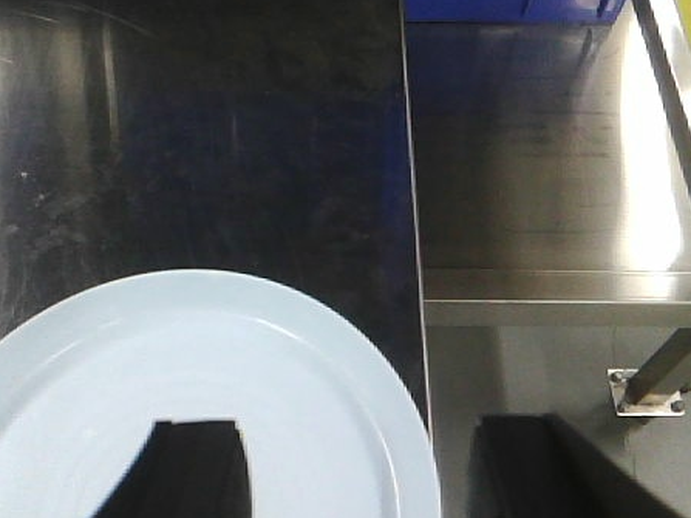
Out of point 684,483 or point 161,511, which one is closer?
point 161,511

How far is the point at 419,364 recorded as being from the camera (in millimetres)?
316

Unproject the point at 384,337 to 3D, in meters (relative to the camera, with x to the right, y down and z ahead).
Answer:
(0.016, 0.033, 0.321)

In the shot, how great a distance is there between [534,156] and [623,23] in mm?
292

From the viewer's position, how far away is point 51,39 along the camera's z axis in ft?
1.33

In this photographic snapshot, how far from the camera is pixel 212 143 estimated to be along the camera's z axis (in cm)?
37.4

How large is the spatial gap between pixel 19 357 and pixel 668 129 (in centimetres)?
87.1

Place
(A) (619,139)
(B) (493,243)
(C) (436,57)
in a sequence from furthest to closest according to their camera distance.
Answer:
(C) (436,57)
(A) (619,139)
(B) (493,243)

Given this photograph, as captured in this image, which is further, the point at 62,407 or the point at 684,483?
the point at 684,483

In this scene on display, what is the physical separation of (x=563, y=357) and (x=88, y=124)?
1016 millimetres

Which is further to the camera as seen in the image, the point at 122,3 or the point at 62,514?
the point at 122,3

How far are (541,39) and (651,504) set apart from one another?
104.4cm

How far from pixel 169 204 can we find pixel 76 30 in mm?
128

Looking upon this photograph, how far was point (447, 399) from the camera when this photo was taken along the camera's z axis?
1204 millimetres

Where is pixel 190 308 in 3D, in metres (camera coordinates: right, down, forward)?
(-0.063, 0.020, 0.314)

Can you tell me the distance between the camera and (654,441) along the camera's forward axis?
46.26 inches

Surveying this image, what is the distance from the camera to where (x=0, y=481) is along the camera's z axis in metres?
0.28

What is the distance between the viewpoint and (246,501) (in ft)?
0.37

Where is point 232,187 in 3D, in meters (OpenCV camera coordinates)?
(-0.053, -0.033, 0.360)

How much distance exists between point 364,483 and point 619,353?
106.0cm

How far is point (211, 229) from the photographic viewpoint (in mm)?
347

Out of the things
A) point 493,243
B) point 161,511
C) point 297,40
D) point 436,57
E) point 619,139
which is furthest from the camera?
point 436,57

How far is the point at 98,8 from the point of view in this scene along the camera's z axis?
42.0 cm
